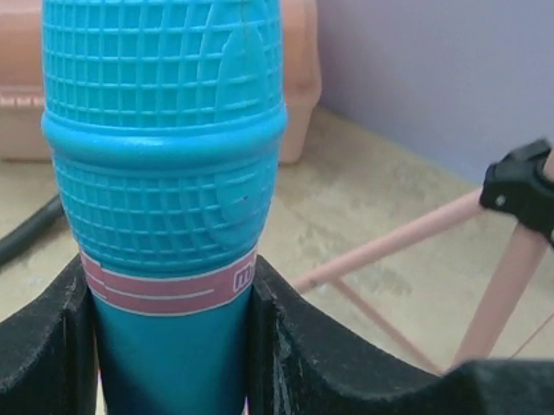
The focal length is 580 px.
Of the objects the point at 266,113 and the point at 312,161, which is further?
the point at 312,161

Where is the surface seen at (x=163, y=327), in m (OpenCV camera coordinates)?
(-0.021, 0.022, 0.105)

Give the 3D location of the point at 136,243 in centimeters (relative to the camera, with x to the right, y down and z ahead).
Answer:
(-2.4, 0.6, 9.5)

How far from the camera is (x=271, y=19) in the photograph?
0.093 metres

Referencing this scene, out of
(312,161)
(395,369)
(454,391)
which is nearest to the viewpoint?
(454,391)

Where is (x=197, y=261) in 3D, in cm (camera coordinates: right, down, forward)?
(-1.4, 0.9, 10.0)

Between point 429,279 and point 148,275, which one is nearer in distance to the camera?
point 148,275

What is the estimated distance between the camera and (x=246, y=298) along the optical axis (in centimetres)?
11.5

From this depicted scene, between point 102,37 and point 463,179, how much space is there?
2.241 feet

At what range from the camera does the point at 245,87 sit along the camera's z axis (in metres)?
0.090

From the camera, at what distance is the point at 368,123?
80.4 centimetres

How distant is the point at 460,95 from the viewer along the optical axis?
701 millimetres

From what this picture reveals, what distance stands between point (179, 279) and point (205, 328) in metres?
0.013

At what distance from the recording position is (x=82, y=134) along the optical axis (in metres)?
0.088

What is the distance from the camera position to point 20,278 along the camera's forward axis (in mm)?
574

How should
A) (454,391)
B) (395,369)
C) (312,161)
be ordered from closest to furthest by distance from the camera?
(454,391), (395,369), (312,161)

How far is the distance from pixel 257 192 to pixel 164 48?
1.19 inches

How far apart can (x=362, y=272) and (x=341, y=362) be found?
21.08 inches

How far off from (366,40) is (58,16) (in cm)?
70.0

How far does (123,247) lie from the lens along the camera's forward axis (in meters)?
0.096

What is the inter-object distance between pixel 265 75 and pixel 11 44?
0.581 meters

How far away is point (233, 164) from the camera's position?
93 millimetres

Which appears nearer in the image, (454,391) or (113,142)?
(454,391)
